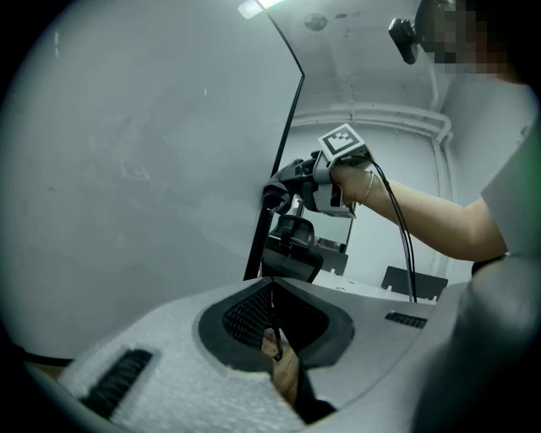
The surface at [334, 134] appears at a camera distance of 0.19 meters.
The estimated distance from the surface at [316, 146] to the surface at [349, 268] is 1.78 meters.
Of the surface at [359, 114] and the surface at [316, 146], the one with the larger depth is the surface at [316, 146].
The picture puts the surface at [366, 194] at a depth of 0.18 meters.
